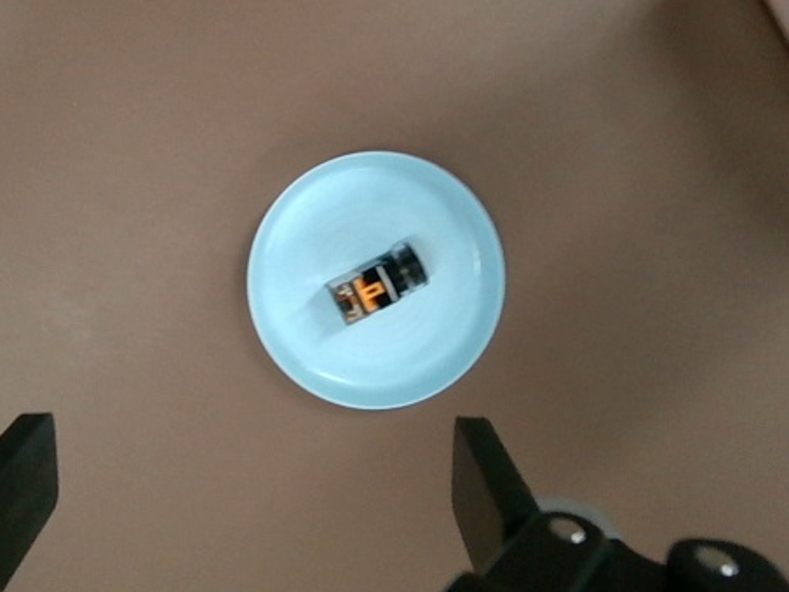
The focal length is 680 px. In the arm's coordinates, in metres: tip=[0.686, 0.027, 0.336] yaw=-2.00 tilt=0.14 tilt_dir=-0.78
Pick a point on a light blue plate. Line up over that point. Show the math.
Light blue plate: pixel (368, 201)
Spot straight below the gripper: (264, 303)
Error right in the picture ~ 0.077 m
Error up in the picture ~ 0.073 m
Picture right, in the arm's axes = (cos(yaw), sin(yaw)) = (cos(-2.00), sin(-2.00)) = (-0.416, -0.909)
Picture up, in the arm's axes = (-sin(yaw), cos(yaw)) = (0.909, -0.416)
Move = error right * picture right + error up * picture up = 0.077 * (-0.416, -0.909) + 0.073 * (0.909, -0.416) = (0.034, -0.100) m
New position = tip + move = (0.686, 0.027) + (0.034, -0.100) = (0.720, -0.073) m
Distance to move = sqrt(0.034**2 + (-0.100)**2) = 0.106 m
Already lined up (within 0.02 m)? 0.106 >= 0.02, so no
